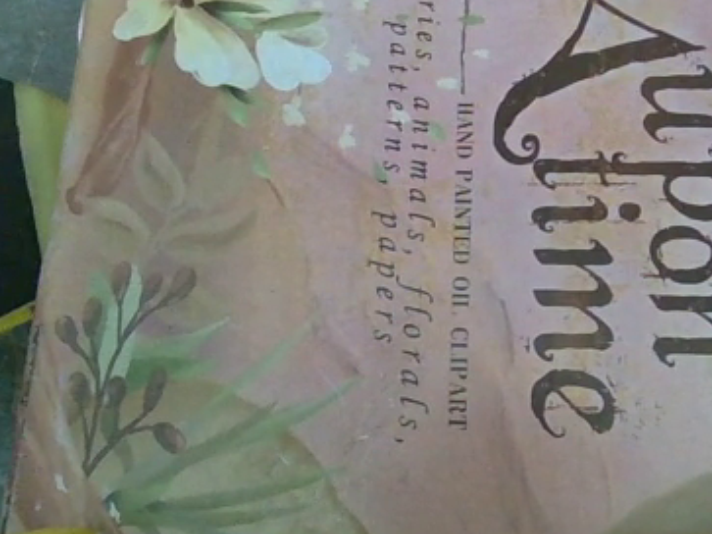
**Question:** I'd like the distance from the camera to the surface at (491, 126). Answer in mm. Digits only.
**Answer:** 106

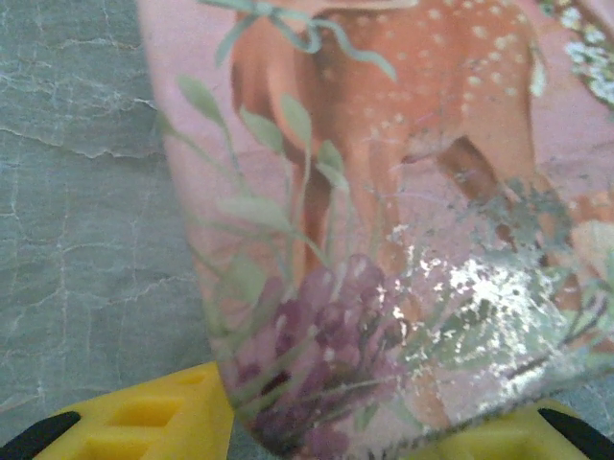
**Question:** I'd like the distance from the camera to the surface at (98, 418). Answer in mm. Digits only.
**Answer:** 65

